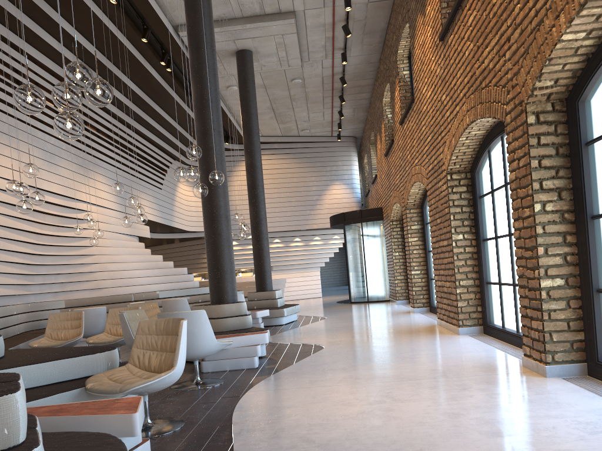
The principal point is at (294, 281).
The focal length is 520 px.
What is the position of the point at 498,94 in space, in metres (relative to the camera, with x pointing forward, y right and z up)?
(4.79, 1.88, 1.73)

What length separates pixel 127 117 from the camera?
42.9ft

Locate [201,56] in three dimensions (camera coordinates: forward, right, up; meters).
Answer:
(6.91, -1.24, 3.01)

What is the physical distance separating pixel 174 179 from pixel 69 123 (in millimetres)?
14640

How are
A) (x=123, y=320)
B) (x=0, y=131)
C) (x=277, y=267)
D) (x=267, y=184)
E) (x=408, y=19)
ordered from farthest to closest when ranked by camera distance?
(x=277, y=267) > (x=267, y=184) > (x=408, y=19) > (x=0, y=131) > (x=123, y=320)

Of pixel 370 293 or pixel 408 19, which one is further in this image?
pixel 370 293

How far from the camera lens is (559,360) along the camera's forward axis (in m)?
4.20

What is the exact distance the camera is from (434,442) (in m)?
2.92

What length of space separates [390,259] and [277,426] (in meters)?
11.2

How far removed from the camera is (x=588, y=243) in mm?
4018

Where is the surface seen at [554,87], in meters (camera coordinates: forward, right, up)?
(4.03, 2.02, 1.51)

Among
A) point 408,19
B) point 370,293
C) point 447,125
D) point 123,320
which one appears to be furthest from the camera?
point 370,293

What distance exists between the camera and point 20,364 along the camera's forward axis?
362 cm

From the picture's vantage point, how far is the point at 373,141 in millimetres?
17163

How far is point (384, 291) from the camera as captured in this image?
15.2 meters

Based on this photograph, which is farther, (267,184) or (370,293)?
(267,184)

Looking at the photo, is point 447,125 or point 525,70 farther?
point 447,125

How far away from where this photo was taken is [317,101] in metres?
15.6

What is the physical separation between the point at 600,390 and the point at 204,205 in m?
5.05

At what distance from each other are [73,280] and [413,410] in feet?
29.4

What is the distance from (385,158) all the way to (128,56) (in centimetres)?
657

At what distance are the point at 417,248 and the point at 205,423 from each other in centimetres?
794

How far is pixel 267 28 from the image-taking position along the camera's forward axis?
10426 millimetres
